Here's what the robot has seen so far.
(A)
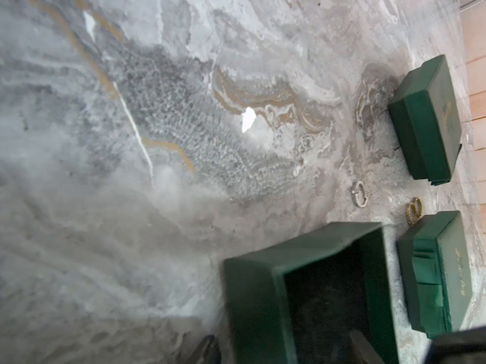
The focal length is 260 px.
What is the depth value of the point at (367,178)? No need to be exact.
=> About 186 millimeters from the camera.
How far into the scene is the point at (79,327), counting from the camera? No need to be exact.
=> 77 millimeters, roughly.
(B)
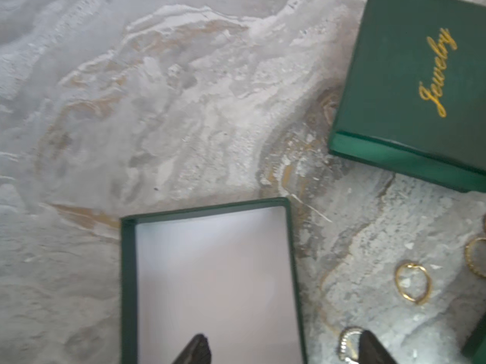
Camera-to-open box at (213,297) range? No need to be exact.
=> 140 millimeters from the camera.
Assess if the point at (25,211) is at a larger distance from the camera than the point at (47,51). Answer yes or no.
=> no
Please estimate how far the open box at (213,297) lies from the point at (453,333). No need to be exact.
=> Close to 128 millimeters.
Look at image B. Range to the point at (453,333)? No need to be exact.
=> About 114 millimeters from the camera.
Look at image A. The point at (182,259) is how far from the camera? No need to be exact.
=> Its depth is about 96 millimeters.
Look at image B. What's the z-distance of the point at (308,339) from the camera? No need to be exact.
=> I'd say 126 millimeters.
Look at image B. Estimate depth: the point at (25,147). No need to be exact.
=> It's roughly 182 millimeters from the lens.
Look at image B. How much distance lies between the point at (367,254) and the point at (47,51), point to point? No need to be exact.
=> About 236 millimeters.
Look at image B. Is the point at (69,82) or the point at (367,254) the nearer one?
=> I'd say the point at (367,254).
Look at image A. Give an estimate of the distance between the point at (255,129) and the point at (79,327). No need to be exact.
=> It comes to 92 millimeters.
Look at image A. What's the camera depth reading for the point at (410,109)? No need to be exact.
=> Depth: 204 millimeters.
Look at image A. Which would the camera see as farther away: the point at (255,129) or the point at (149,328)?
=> The point at (255,129) is more distant.
